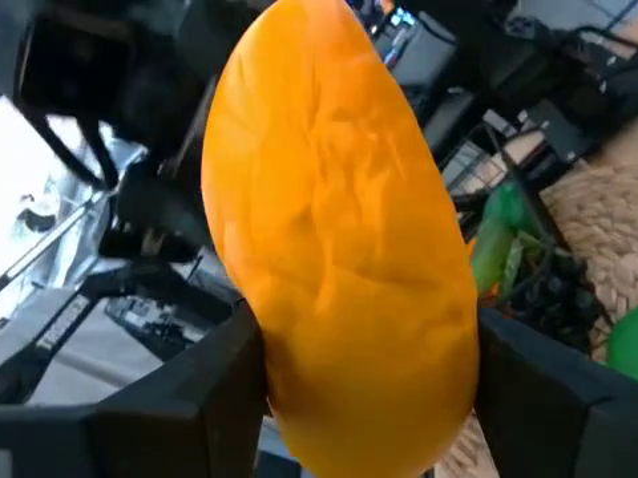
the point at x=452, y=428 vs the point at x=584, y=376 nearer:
The point at x=584, y=376
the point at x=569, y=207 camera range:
49 centimeters
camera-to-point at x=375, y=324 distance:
8 centimeters
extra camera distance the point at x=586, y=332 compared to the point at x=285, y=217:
28 centimeters
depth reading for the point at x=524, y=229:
48 centimeters
